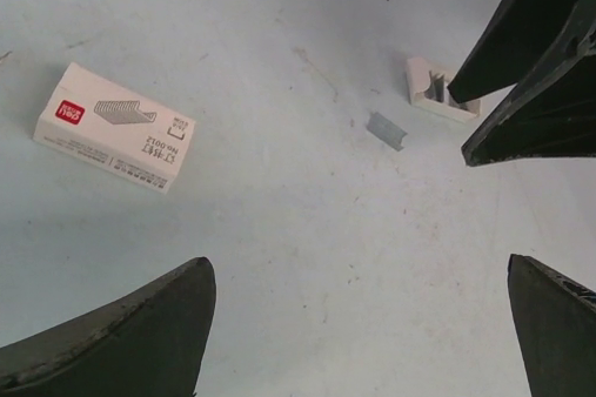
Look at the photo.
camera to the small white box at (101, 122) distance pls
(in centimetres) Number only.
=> 20.1
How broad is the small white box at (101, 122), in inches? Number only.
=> 1.3
